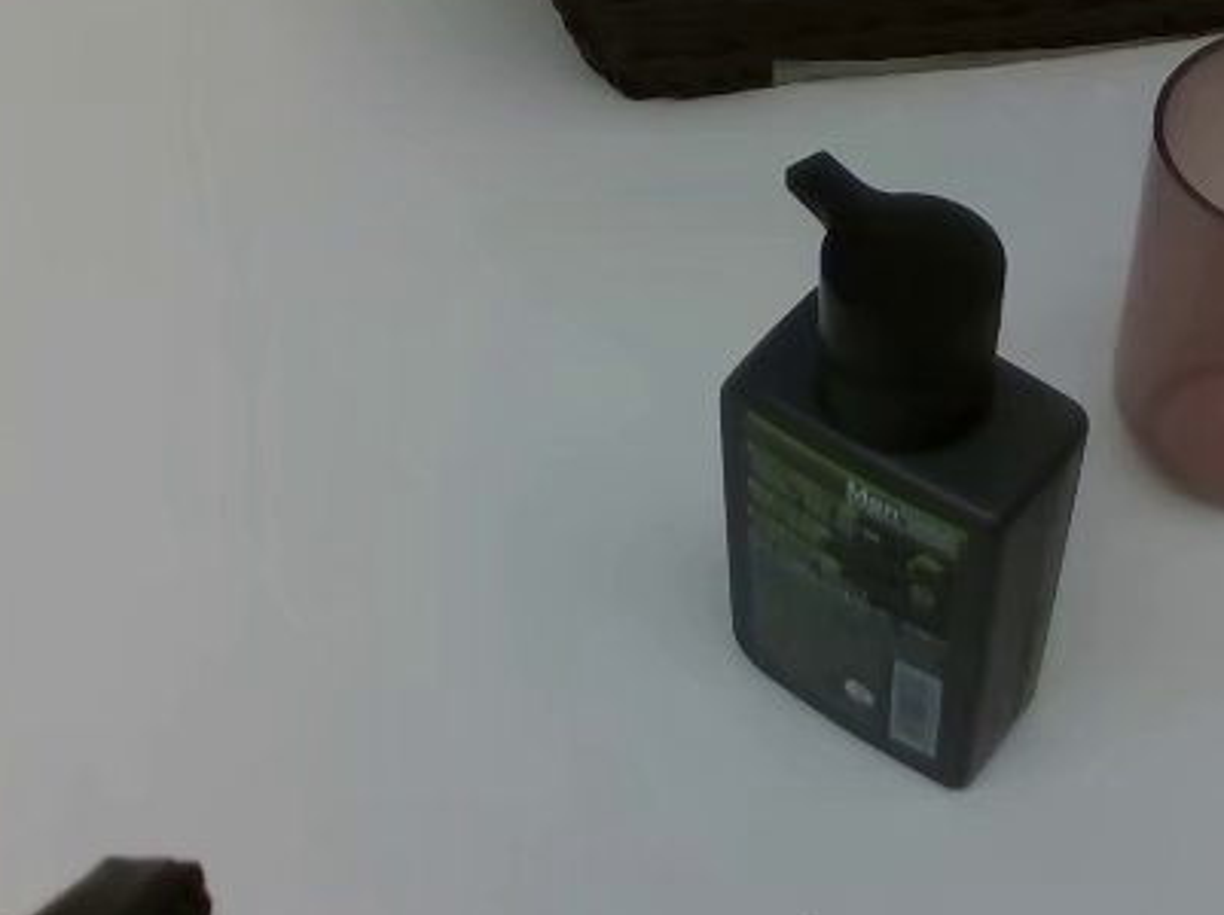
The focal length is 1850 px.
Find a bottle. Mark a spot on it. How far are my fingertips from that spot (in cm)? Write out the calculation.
Where the fingertips would meet: pixel (814, 904), depth ~ 12.4 cm
Bottle: pixel (901, 468), depth ~ 32.4 cm
Forward = object depth - fingertip depth = 32.4 - 12.4 = 20.0 cm
Right of the fingertips ~ 2.1 cm
Down from the fingertips ~ -2.8 cm
Distance = sqrt(forward**2 + right**2 + down**2) = sqrt(20.0**2 + 2.1**2 + (-2.8)**2) = 20.3 cm
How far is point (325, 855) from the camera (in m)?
0.395
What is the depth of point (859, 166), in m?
0.523
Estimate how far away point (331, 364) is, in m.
0.481
